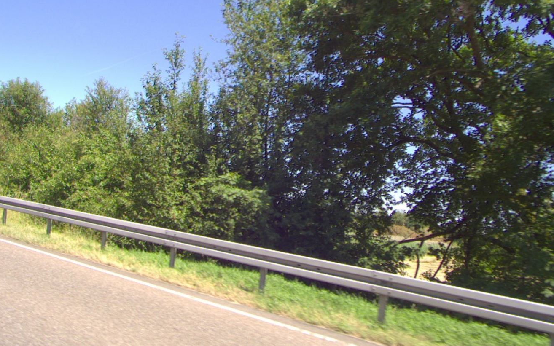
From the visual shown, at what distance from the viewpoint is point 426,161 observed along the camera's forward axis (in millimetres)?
17213

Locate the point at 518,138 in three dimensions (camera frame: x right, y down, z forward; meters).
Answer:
(5.24, -0.71, 9.52)

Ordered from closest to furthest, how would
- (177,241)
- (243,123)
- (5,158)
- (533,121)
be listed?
(177,241) < (533,121) < (243,123) < (5,158)

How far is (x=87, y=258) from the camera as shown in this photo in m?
7.64

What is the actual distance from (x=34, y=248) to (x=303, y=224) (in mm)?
5762

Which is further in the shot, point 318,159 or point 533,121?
point 318,159

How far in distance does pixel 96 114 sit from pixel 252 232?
10.5 m

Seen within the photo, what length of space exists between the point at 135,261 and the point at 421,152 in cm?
1317

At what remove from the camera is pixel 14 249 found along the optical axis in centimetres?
750

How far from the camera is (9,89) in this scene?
19.3 meters

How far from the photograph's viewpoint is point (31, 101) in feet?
65.9

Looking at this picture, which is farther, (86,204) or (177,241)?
(86,204)

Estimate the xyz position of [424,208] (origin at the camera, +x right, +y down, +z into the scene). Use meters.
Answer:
(4.42, 1.05, 12.84)

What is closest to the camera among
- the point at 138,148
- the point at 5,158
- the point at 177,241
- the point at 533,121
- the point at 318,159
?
the point at 177,241

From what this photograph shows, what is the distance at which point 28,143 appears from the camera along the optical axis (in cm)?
1616

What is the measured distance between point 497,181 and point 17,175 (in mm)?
16222

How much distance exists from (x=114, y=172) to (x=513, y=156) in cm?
1028

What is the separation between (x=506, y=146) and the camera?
9.59 meters

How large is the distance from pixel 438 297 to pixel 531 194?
17.3ft

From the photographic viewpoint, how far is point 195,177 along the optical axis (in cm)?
1211

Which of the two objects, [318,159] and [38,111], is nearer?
[318,159]

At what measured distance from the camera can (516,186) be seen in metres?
8.97

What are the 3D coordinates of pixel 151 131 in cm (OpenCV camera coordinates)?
(-379, -121, 1238)
